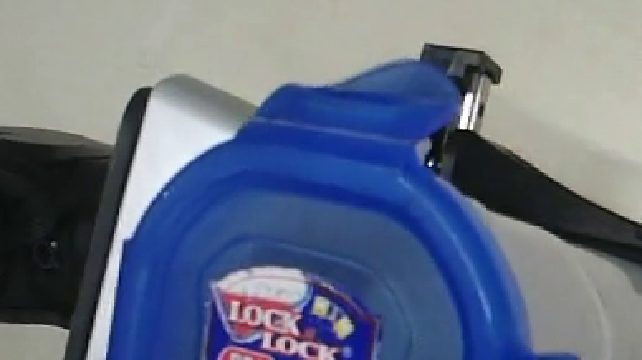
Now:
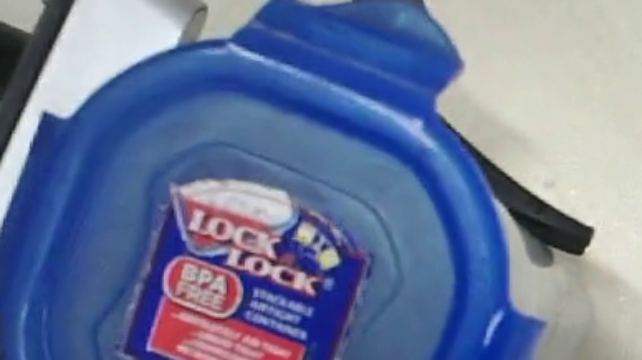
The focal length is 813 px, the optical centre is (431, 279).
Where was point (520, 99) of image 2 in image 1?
[630, 131]
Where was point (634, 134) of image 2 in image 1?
out of view
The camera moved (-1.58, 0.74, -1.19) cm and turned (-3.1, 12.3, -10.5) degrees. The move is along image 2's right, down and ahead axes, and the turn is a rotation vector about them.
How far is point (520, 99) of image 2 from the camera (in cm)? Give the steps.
Match in image 1: (630, 131)
Lens distortion: small
With the camera's turn undone = (630, 131) rotated by (3.1, -12.3, 10.5) degrees = (480, 113)
Shift in x = 480 − 520 = -40 px
Pixels from centre = 480 − 431 = 49 px
Depth = (focal length × move right − pixels from centre × move ahead) ÷ shift = (813 × (-1.58) − 49 × (-1.19)) ÷ (-40) = (-1284.54 − (-58.31)) ÷ (-40) = -1226.23 ÷ (-40) = 30.7 cm
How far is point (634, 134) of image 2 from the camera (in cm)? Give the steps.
Match in image 1: out of view, so can't triangulate
Depth ≈ 29.7 cm
